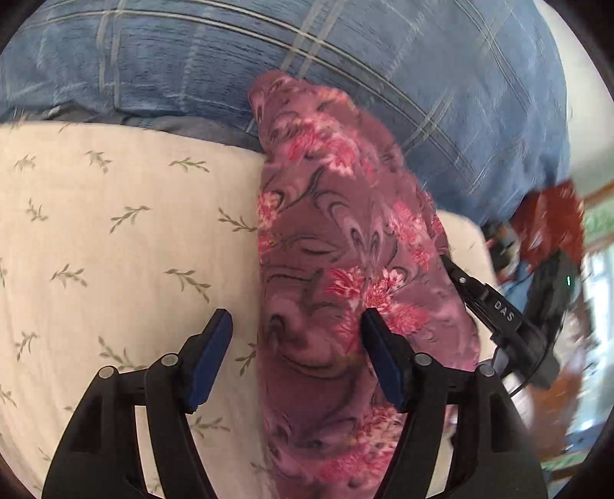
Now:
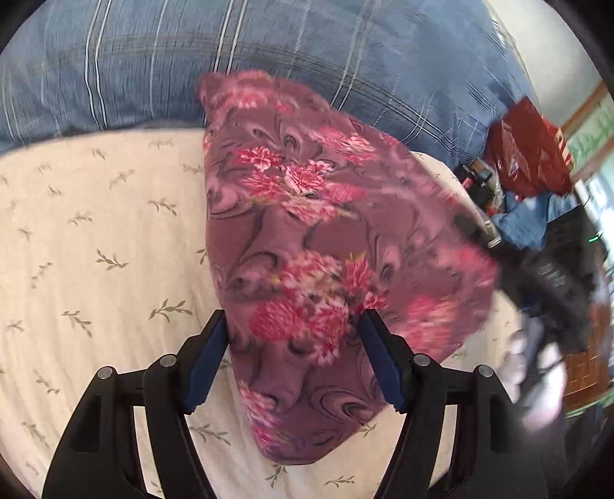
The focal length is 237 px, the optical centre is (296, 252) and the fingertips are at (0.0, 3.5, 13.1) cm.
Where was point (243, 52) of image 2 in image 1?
[325, 56]
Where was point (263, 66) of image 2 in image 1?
[344, 85]
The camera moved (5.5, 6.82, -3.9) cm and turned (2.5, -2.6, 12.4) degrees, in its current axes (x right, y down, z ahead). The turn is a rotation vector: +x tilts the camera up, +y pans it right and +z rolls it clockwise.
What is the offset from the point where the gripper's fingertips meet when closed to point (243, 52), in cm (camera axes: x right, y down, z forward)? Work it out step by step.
Match in image 1: (325, 56)
Lens distortion: too large to triangulate
Depth ≈ 18.7 cm
Right of the camera ≈ -5.9 cm
Down from the camera ≈ -22.1 cm
From the fingertips = (right, down, depth) − fingertips = (-5.9, -22.1, 18.7) − (0.0, 3.5, 13.1) = (-5.9, -25.6, 5.6) cm
Between the fingers? no
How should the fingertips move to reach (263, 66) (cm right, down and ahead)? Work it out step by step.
Match in image 1: (344, 85)
Lens distortion: too large to triangulate
Depth ≈ 20.9 cm
Right of the camera ≈ -3.8 cm
Down from the camera ≈ -21.3 cm
From the fingertips = (right, down, depth) − fingertips = (-3.8, -21.3, 20.9) − (0.0, 3.5, 13.1) = (-3.8, -24.8, 7.8) cm
Between the fingers? no
